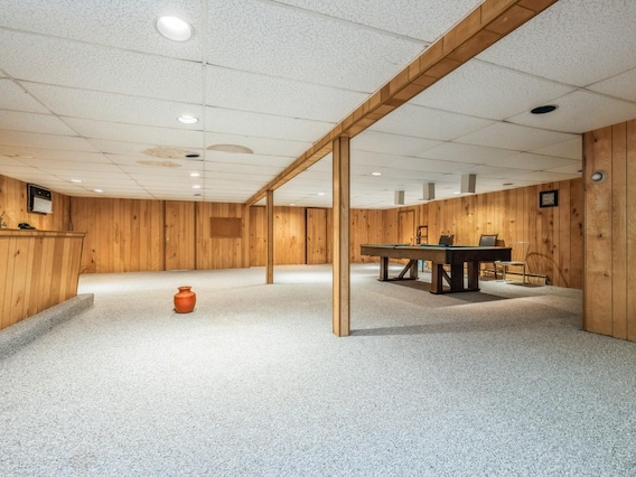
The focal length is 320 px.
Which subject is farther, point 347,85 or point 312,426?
point 347,85

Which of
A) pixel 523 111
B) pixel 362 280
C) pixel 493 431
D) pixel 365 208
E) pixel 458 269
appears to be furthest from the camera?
pixel 365 208

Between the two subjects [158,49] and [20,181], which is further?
[20,181]

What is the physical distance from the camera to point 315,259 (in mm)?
12207

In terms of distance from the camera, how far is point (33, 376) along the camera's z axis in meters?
2.22

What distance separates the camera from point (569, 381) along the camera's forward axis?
90.0 inches

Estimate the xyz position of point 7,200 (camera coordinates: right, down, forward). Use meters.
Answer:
(-5.95, -0.72, 5.98)

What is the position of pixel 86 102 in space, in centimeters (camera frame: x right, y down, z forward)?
(-198, -117, 270)

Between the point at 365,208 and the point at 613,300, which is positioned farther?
the point at 365,208

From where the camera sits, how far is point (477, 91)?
8.44 ft

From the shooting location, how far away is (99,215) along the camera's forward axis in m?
9.05

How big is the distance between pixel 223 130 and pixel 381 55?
200 centimetres

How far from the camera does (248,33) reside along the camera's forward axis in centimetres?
181

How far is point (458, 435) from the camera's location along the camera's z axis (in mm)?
1650

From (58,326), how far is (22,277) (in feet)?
2.18

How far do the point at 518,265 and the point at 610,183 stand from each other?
466 centimetres

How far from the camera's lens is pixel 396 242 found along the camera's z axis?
12373mm

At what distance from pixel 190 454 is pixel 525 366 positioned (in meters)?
2.41

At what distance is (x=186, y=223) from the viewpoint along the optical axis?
9966 millimetres

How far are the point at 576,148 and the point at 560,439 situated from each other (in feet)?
13.2

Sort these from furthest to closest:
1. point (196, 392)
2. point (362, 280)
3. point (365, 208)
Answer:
point (365, 208) → point (362, 280) → point (196, 392)

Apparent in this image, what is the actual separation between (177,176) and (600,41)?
5.94 m

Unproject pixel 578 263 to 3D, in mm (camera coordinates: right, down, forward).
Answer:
(5117, 494, 6569)
